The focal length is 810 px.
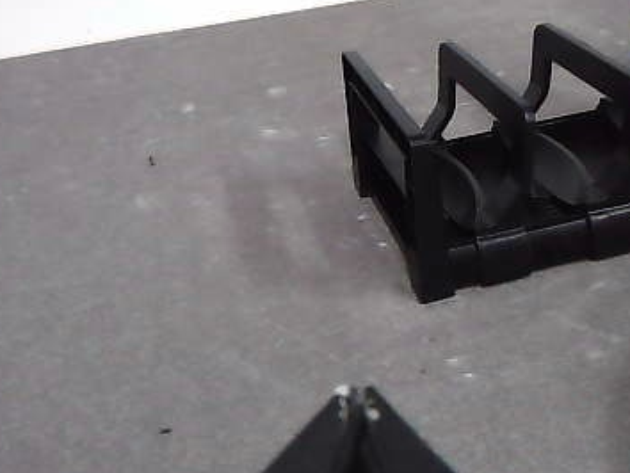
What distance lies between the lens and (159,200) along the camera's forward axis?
467mm

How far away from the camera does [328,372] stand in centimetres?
32.1

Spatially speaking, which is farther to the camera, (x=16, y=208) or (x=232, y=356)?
(x=16, y=208)

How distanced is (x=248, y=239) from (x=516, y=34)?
1.119ft

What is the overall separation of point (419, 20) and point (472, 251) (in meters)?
0.403

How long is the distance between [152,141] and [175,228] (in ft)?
0.407

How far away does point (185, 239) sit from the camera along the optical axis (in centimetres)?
42.5

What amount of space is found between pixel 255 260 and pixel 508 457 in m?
0.170

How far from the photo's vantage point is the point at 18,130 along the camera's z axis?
583mm

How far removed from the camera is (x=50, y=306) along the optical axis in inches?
15.17

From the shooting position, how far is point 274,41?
69.3 cm

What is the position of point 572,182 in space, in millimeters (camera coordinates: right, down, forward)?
(124, -26, 384)

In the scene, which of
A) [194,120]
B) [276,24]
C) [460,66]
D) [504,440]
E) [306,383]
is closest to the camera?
[504,440]

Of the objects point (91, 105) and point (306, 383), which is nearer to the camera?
point (306, 383)

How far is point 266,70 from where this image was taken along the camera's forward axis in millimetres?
638

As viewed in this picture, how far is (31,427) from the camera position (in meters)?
0.316

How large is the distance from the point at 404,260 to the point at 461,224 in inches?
1.43

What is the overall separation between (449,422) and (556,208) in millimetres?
134

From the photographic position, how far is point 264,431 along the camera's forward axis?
29.8cm

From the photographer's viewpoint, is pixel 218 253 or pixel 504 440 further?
pixel 218 253

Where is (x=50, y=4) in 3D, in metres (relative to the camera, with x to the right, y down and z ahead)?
(-0.231, -0.203, 0.729)

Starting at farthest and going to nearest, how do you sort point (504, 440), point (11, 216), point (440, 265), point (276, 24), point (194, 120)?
point (276, 24) > point (194, 120) > point (11, 216) > point (440, 265) > point (504, 440)

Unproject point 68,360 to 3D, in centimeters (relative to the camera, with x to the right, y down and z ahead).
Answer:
(-10.4, 5.3, 34.9)
